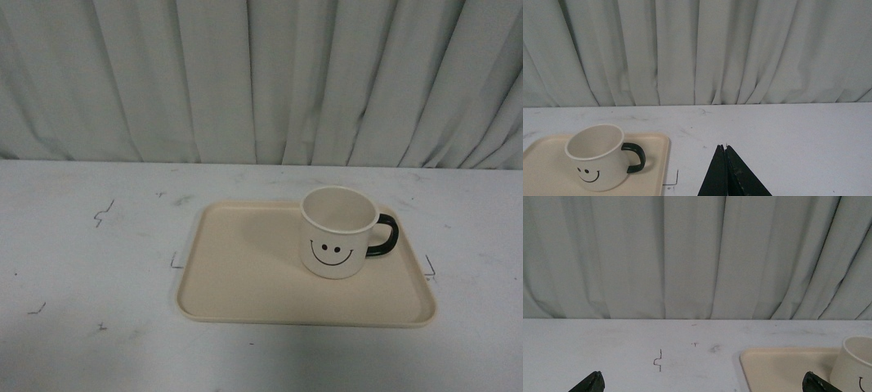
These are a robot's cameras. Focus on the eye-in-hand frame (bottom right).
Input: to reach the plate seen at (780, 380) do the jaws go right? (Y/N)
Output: Y
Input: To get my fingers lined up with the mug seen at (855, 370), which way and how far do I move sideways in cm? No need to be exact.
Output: right by 26
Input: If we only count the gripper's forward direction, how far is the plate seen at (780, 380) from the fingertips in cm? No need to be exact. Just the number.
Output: 26
